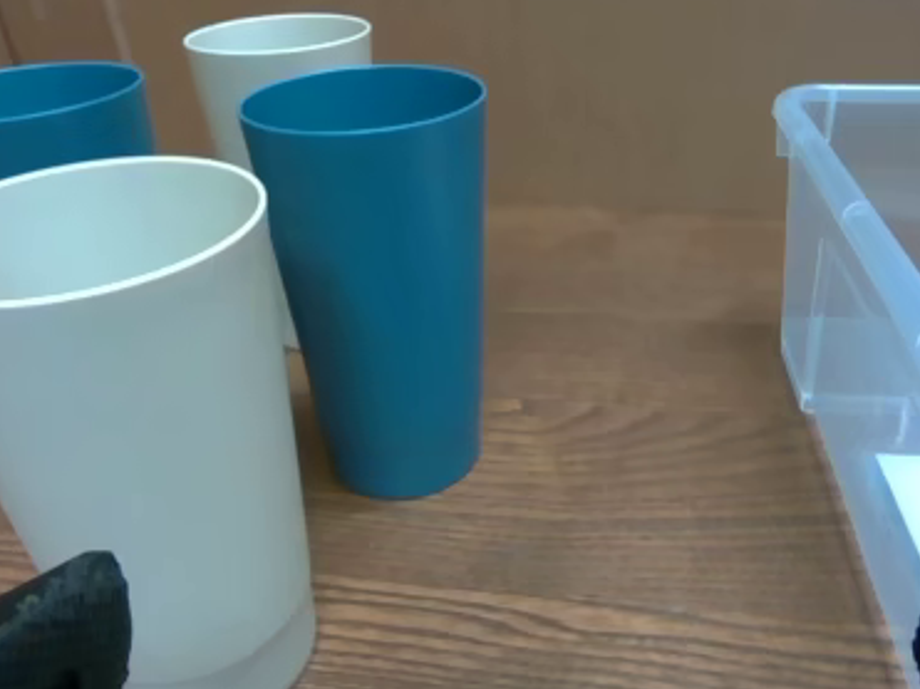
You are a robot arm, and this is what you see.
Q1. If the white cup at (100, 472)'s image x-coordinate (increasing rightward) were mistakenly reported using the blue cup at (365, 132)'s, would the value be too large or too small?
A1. Too large.

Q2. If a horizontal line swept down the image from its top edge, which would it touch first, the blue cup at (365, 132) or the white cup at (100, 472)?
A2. The blue cup.

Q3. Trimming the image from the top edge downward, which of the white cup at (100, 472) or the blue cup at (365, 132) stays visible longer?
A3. The white cup.

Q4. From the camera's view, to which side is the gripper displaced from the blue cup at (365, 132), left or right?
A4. Right.

